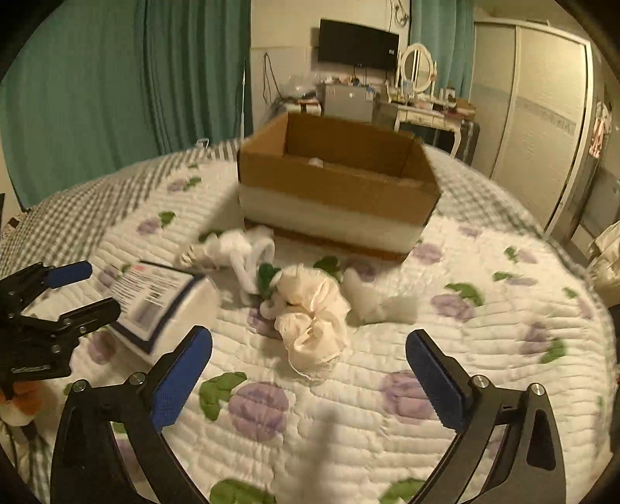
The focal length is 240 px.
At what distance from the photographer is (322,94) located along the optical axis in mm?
1427

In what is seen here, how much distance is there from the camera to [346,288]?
0.230 m

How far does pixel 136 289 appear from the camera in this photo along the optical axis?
0.165 meters

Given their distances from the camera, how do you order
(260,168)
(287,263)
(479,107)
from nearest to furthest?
(260,168)
(287,263)
(479,107)

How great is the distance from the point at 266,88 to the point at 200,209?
1.867 meters

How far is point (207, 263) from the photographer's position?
0.241 metres

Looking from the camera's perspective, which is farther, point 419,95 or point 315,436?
point 419,95

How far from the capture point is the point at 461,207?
37.0 cm

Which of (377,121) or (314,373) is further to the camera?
(377,121)

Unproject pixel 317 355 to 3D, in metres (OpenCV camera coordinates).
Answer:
(0.005, 0.064, 0.151)

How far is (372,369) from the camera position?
158 mm

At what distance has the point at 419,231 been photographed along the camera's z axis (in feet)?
0.801

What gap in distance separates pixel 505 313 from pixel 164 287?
1.027 ft

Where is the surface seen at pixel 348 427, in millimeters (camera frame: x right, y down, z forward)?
(25, 110, 128)

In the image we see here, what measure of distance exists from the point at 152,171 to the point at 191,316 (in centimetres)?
40.9

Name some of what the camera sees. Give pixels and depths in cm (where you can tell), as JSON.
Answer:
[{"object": "wardrobe", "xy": [543, 109]}, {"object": "cream crumpled cloth", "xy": [313, 314], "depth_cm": 17.6}, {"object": "mirror", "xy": [422, 96]}, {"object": "open cardboard box", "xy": [337, 182], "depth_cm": 21.6}, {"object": "floral quilt", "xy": [484, 349], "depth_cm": 16.1}]

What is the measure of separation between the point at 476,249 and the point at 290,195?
279 millimetres

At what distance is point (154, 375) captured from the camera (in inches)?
2.47
